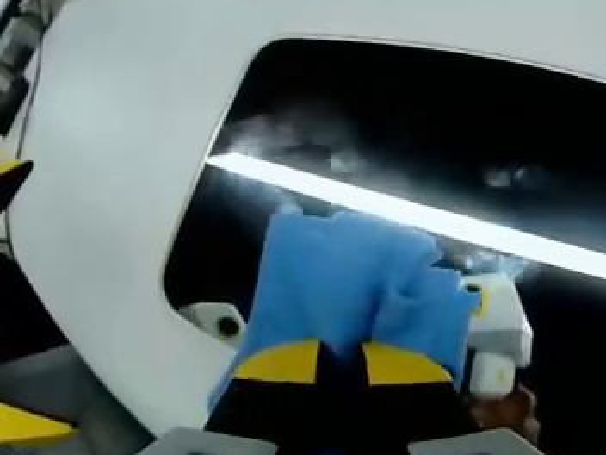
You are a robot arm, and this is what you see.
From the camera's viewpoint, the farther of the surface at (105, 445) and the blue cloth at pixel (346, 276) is the surface at (105, 445).
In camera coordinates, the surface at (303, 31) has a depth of 0.188m.
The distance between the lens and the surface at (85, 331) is 0.218m.
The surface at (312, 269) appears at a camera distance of 0.124m.
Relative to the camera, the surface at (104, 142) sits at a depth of 0.253m.
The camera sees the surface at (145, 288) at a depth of 0.198m.
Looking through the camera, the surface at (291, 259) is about 0.132m away.
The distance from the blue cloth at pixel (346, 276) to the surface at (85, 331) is 0.207m.
